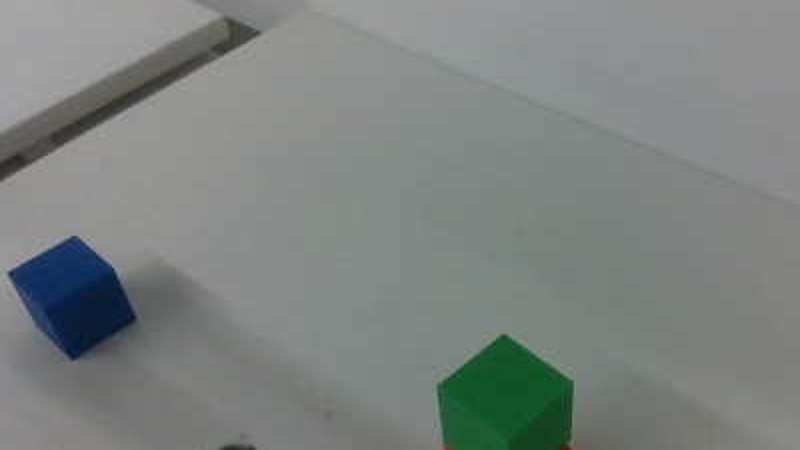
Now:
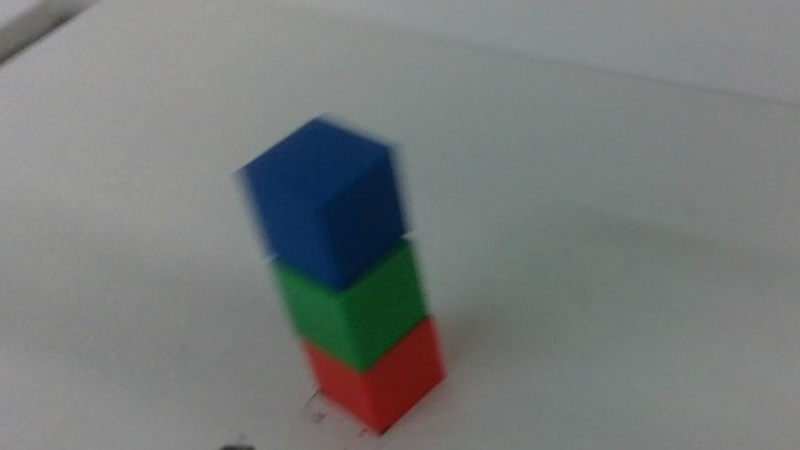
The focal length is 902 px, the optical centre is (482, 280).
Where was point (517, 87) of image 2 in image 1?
[671, 193]
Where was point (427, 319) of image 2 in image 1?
out of view
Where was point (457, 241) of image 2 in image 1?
[594, 351]
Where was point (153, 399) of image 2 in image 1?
out of view
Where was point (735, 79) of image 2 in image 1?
out of view
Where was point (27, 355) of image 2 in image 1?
[186, 389]
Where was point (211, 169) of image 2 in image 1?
[369, 225]
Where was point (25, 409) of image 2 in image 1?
[180, 445]
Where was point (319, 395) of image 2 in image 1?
out of view
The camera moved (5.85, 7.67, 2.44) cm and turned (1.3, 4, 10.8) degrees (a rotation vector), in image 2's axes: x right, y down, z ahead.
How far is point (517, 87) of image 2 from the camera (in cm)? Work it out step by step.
Match in image 1: (671, 193)
Lens distortion: small
Corrected for the turn = (671, 193) rotated by (-1.3, -4, -10.8) degrees = (589, 187)
Shift in y = 187 - 87 = 100 px
Pixels from centre = 187 - 280 = -93 px
Depth = (focal length × move down - pixels from centre × move ahead) / shift = (902 × 7.67 - (-93) × 2.44) / 100 = (6918.34 - (-226.92)) / 100 = 7145.26 / 100 = 71.5 cm
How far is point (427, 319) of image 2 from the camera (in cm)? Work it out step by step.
Match in image 1: out of view, so can't triangulate
Depth by eye ≈ 46.4 cm
